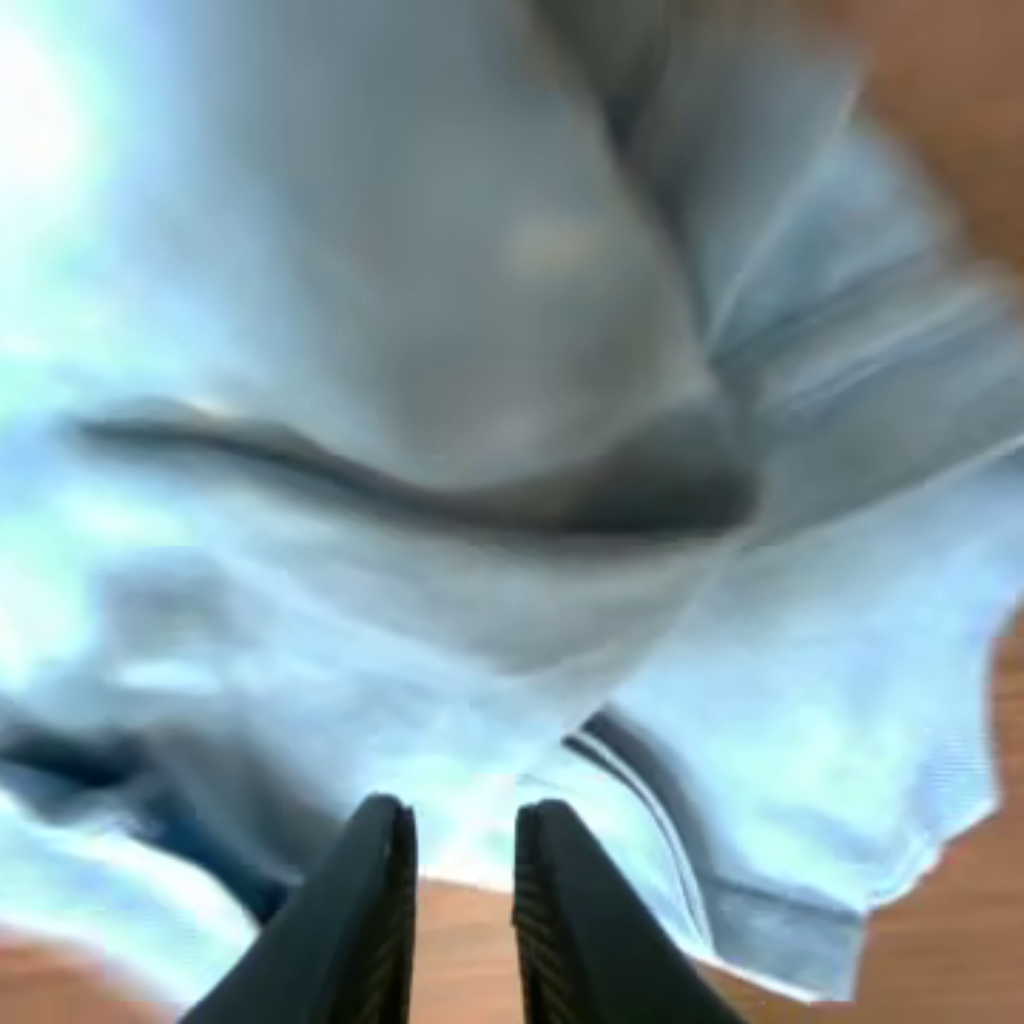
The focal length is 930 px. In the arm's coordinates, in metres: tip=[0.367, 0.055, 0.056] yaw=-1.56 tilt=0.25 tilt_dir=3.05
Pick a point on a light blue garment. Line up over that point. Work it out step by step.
Light blue garment: at (351, 396)
Spot straight below the gripper: (470, 553)
Offset right in the picture ≈ -0.017 m
Offset up in the picture ≈ 0.020 m
Picture right, in the arm's axes = (cos(yaw), sin(yaw)) = (cos(-1.56), sin(-1.56)) = (0.011, -1.000)
Picture up, in the arm's axes = (-sin(yaw), cos(yaw)) = (1.000, 0.011)
Move = offset right × picture right + offset up × picture up = -0.017 × (0.011, -1.000) + 0.020 × (1.000, 0.011) = (0.020, 0.017) m
Target = tip + move = (0.367, 0.055) + (0.020, 0.017) = (0.387, 0.072) m
Length of the move = √(0.020² + 0.017²) = 0.026 m
Already lined up (within 0.02 m)? 0.026 ≥ 0.02, so no
